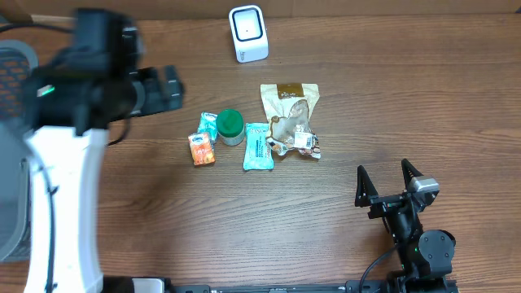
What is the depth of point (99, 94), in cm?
38.3
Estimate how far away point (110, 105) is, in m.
0.402
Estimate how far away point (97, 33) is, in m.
0.423
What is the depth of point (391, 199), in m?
0.683
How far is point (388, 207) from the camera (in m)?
0.677
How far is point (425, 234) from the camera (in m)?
0.597
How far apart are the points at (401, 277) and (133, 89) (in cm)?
53.8
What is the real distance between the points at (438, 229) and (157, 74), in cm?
50.3
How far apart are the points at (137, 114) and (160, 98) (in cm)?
4.3
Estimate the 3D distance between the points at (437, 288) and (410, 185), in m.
0.205
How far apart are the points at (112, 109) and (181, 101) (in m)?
0.171
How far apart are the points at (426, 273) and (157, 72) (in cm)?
52.5
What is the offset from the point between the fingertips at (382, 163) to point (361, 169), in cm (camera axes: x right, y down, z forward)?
-4.7, 1.0, -2.2
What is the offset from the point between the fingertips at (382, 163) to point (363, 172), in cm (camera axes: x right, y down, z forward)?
-4.6, 1.6, -2.9
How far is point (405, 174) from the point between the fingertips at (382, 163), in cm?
5.6
